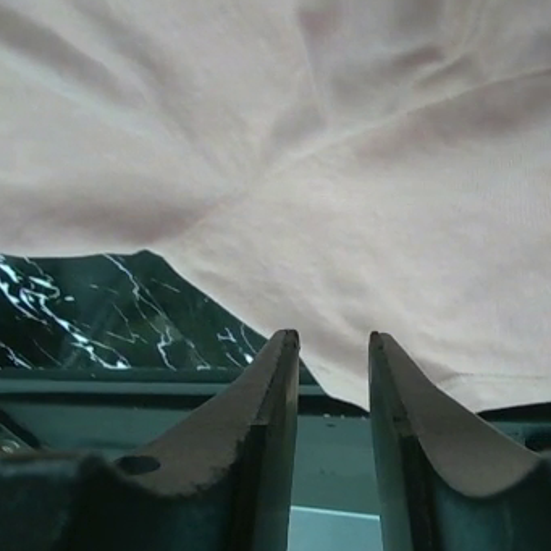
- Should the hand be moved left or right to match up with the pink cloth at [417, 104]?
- right
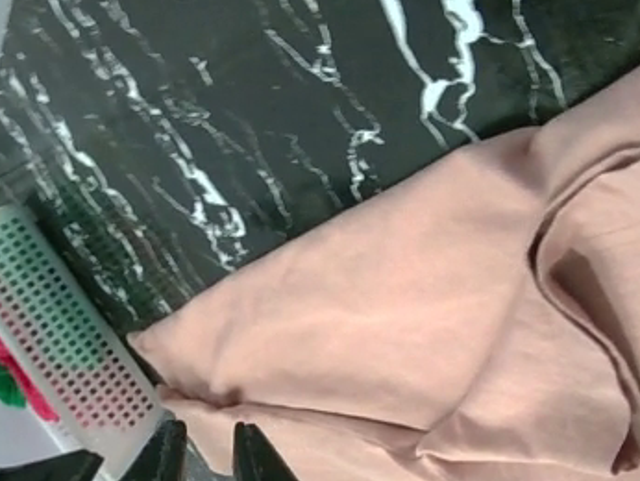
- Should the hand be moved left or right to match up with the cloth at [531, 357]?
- right
